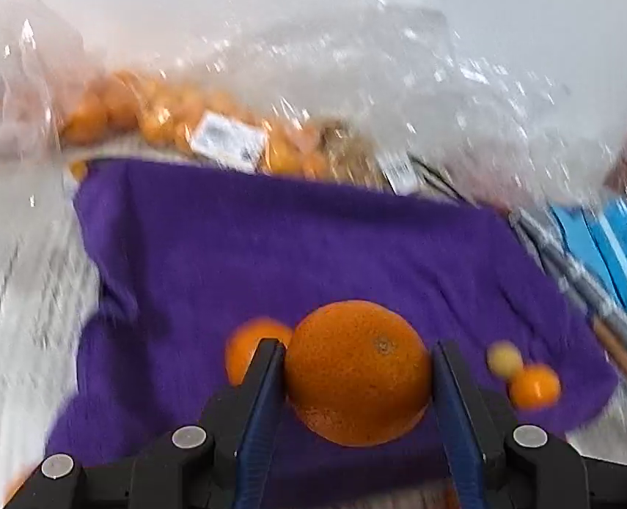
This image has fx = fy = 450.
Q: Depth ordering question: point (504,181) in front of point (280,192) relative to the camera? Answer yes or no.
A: No
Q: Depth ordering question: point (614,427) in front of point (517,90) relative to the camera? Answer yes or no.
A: Yes
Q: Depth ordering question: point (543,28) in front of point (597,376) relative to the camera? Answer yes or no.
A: No
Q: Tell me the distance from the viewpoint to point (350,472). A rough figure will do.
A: 172 millimeters
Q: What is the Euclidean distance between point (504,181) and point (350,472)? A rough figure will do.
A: 399 millimeters
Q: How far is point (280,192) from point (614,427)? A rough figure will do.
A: 321 millimeters
